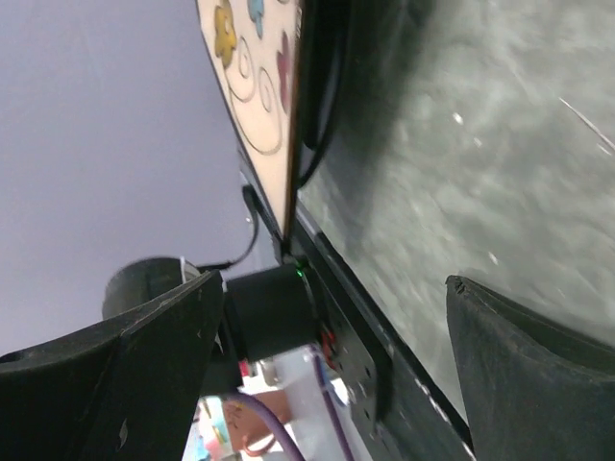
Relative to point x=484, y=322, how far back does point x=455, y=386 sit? 6 centimetres
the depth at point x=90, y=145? 49 centimetres
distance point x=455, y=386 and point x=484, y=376 7 centimetres
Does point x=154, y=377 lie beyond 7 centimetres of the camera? yes
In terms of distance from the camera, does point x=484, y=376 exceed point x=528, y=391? yes
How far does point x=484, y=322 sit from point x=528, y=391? 3 centimetres
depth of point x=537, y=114 10 centimetres
